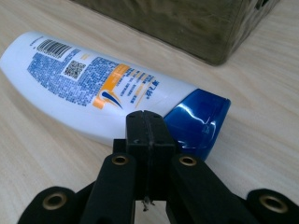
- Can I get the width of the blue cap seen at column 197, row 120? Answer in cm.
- 2.3 cm.
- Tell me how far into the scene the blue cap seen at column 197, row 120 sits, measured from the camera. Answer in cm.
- 9.1 cm.
